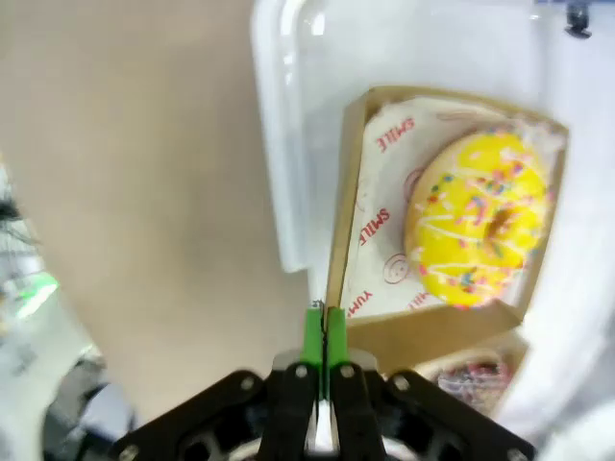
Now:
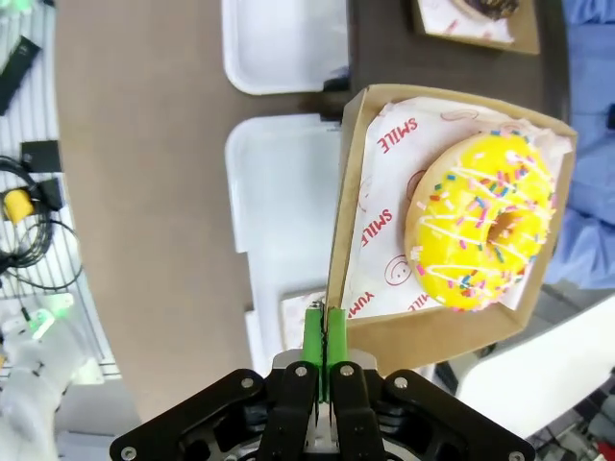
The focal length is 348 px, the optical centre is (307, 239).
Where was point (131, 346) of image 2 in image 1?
[129, 359]
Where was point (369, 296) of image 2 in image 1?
moved
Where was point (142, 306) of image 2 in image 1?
[136, 316]
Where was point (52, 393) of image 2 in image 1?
[41, 392]
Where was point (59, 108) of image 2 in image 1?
out of view
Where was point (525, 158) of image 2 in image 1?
moved
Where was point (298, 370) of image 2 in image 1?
on the gripper
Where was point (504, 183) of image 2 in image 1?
moved
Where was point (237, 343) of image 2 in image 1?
hidden
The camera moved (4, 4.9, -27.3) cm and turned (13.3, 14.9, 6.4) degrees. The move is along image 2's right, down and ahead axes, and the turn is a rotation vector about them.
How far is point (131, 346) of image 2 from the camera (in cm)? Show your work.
Same point in image 1: (129, 359)
Lens distortion: too large to triangulate
Depth ≈ 50.6 cm
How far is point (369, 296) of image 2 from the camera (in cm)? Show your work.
Same point in image 1: it moved, so can't triangulate
Depth ≈ 19.2 cm
